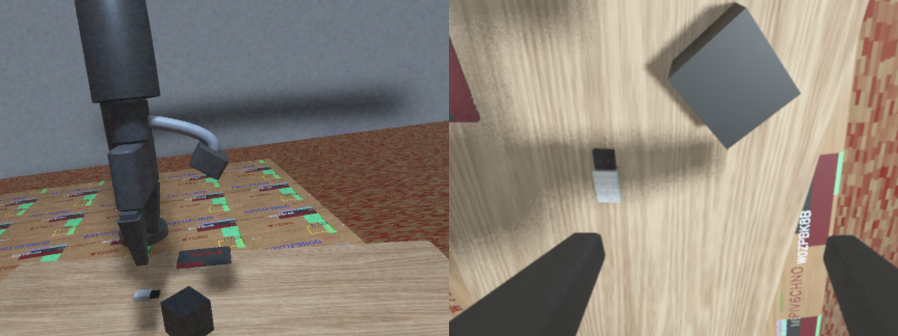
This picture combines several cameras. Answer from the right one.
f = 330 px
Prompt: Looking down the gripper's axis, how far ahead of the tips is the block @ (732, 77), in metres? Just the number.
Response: 0.066

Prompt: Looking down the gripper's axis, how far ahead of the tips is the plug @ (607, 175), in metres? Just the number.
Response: 0.095

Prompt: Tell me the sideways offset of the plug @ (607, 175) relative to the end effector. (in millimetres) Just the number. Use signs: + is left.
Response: 64

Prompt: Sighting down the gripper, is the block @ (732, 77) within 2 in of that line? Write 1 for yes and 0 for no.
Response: 1

